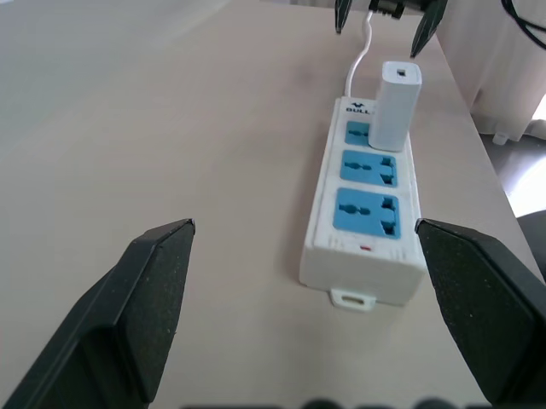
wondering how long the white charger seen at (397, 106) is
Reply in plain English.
Estimated 6 centimetres.
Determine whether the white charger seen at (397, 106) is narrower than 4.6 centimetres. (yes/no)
Yes.
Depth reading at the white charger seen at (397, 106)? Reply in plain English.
Looks like 20 centimetres.
